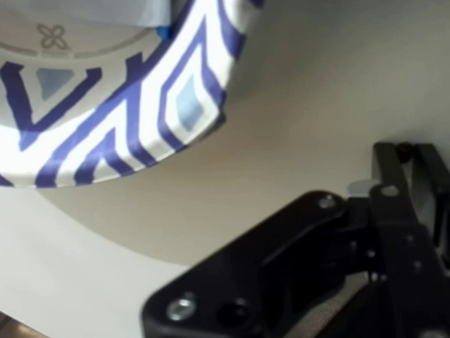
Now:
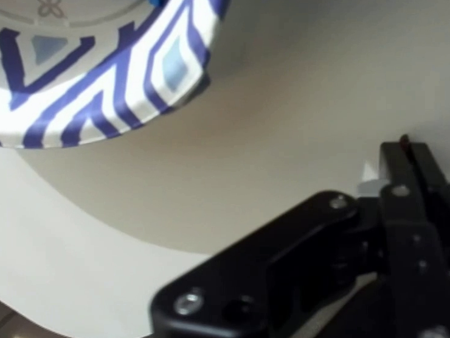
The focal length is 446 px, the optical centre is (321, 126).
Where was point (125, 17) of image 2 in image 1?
[132, 47]
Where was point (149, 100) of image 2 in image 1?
[164, 139]
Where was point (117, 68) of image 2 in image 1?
[128, 104]
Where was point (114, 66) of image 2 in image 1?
[124, 102]
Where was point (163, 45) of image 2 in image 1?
[176, 84]
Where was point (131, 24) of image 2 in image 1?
[138, 55]
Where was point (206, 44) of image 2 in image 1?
[222, 86]
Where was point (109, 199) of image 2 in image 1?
[120, 221]
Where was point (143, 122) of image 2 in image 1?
[158, 160]
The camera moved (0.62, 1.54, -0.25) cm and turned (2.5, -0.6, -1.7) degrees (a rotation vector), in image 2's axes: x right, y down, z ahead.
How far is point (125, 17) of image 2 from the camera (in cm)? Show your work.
In image 1: (132, 47)
Lens distortion: small
Without the rotation = (132, 47) rotated by (-2.5, 0.6, 1.7) degrees = (141, 62)
Disparity in y = 62 − 17 = 45 px
Pixels from centre = 62 − 126 = -64 px
Depth = (focal length × move down − pixels from centre × move ahead) ÷ disparity = (446 × 1.54 − (-64) × (-0.25)) ÷ 45 = (686.84 − 16) ÷ 45 = 670.84 ÷ 45 = 14.9 cm
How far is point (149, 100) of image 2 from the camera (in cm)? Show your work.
In image 1: (164, 139)
Lens distortion: small
Without the rotation = (164, 139) rotated by (-2.5, 0.6, 1.7) degrees = (168, 154)
Disparity in y = 154 − 100 = 54 px
Pixels from centre = 154 − 126 = 28 px
Depth = (focal length × move down − pixels from centre × move ahead) ÷ disparity = (446 × 1.54 − 28 × (-0.25)) ÷ 54 = (686.84 − (-7)) ÷ 54 = 693.84 ÷ 54 = 12.8 cm
